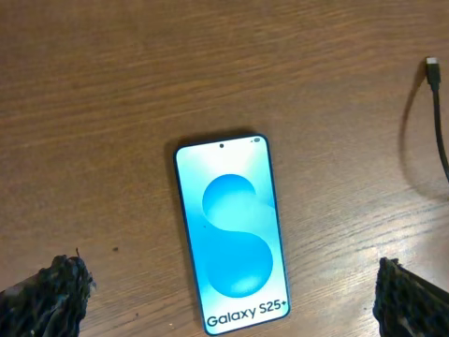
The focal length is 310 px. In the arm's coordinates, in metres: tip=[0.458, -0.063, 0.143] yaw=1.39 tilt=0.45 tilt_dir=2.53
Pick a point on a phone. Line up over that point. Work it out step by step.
Phone: at (224, 172)
Spot straight below the gripper: (199, 203)
Gap right in the image ~ 0.018 m
Gap up in the image ~ 0.025 m
Image right, in the arm's axes = (cos(yaw), sin(yaw)) = (cos(1.39), sin(1.39)) = (0.180, 0.984)
Image up, in the arm's axes = (-sin(yaw), cos(yaw)) = (-0.984, 0.180)
Move = gap right * image right + gap up * image up = 0.018 * (0.180, 0.984) + 0.025 * (-0.984, 0.180) = (-0.021, 0.022) m
Target = tip + move = (0.458, -0.063) + (-0.021, 0.022) = (0.437, -0.041) m
Length of the move = sqrt((-0.021)**2 + 0.022**2) = 0.030 m
Lined up before the move (within 0.02 m)? 0.030 >= 0.02, so no
